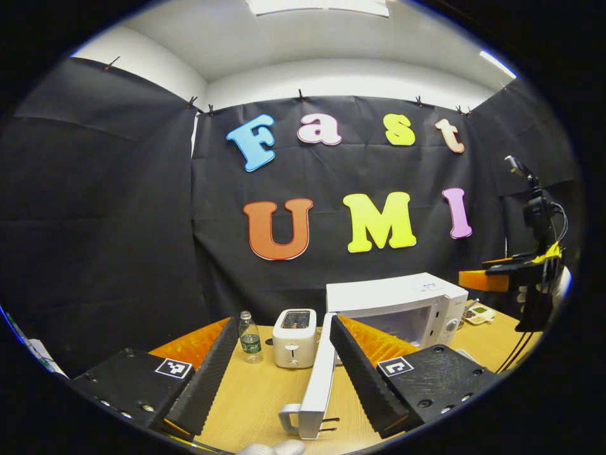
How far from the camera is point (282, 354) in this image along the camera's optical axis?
436 mm

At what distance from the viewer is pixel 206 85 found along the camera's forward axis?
3.175 ft

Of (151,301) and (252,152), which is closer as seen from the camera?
(151,301)

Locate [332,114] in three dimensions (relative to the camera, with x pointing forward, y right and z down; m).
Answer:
(0.936, 0.176, -0.696)

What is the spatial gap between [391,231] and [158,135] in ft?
3.752

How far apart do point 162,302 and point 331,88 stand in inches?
60.74

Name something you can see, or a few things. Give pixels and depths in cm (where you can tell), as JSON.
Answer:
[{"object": "white microwave door", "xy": [320, 379]}, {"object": "pale wooden table", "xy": [257, 399]}, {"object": "green label", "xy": [250, 339], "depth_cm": 45.9}, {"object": "boxy white microwave oven", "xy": [396, 306], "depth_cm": 41.6}, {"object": "white two-slot toaster", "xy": [295, 339], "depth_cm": 44.1}]

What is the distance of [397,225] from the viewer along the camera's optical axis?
87.5cm

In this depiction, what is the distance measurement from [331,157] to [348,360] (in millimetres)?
940

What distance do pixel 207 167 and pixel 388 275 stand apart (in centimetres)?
101.7

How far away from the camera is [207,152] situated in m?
0.844

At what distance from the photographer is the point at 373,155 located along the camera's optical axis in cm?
90.0

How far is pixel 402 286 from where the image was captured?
53.2 cm

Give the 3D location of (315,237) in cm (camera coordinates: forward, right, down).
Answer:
(86.5, 5.3, 4.8)

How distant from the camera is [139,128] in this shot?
513 millimetres

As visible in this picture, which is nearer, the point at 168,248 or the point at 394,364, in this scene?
the point at 394,364

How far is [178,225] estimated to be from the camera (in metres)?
0.710

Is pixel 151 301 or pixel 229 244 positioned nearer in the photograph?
pixel 151 301
